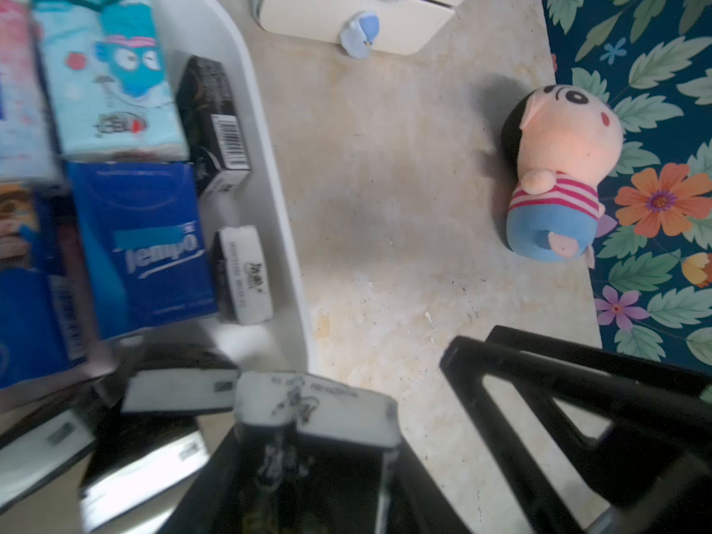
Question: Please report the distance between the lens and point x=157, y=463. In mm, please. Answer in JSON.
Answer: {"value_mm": 113}

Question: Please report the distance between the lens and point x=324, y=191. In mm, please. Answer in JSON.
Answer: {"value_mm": 251}

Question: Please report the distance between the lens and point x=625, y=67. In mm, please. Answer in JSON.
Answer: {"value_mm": 447}

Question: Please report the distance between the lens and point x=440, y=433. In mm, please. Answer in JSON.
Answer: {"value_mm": 288}

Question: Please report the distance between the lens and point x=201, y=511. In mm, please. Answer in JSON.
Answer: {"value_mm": 57}

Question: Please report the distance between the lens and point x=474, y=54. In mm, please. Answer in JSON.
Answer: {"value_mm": 392}

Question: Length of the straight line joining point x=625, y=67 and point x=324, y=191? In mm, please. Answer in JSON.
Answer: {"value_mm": 468}

